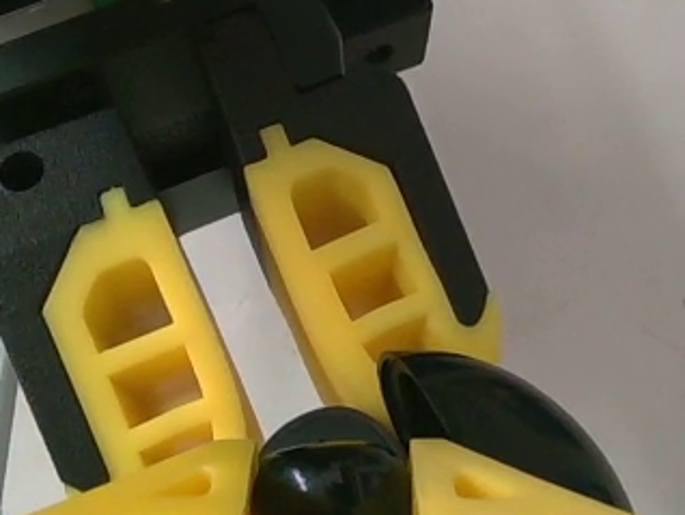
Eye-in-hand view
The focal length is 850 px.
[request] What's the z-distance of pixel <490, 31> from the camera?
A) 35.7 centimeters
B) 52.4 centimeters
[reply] A
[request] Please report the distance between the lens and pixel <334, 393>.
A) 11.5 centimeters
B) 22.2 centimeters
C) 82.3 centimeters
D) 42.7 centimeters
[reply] A
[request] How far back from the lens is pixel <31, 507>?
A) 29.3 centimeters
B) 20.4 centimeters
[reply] A
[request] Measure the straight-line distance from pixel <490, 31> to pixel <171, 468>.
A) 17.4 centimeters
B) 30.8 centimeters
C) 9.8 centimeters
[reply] B
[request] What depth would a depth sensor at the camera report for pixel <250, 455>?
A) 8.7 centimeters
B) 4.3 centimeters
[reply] A
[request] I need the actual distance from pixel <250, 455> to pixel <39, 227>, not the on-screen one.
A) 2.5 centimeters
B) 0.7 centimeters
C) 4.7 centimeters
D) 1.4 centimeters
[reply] C
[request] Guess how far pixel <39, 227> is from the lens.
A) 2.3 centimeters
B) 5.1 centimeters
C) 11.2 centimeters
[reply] C
